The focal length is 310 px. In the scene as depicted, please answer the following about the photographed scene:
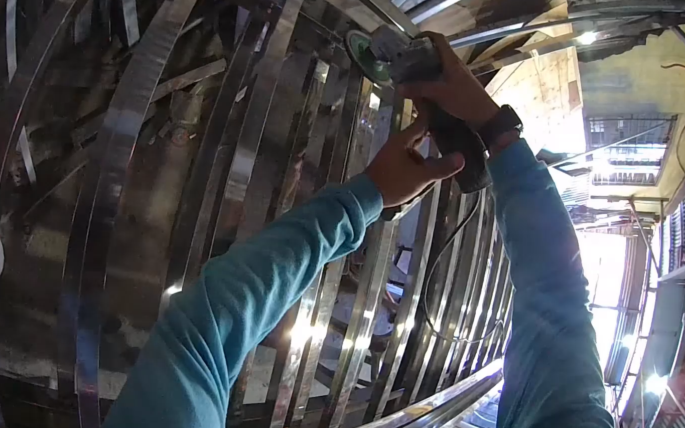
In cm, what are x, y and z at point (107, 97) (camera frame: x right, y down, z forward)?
(-80.8, -41.9, 79.4)

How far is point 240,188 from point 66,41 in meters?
1.048

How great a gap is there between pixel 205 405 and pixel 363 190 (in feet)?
0.827

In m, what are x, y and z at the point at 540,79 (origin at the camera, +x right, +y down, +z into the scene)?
(1.426, -0.916, 1.696)

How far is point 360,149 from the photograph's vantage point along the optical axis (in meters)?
0.506

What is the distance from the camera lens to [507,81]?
1.714 m

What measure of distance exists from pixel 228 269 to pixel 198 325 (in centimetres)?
5.6

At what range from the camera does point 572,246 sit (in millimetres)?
278

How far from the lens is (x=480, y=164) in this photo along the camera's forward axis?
0.386 metres

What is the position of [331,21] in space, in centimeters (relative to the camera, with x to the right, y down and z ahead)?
(-0.9, -33.5, 46.4)

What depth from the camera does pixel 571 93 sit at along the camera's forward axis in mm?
1891

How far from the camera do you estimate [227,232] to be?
0.993 feet

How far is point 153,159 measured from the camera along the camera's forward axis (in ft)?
3.118

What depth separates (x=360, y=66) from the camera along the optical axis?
1.233ft

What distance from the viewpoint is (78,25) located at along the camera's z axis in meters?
0.619
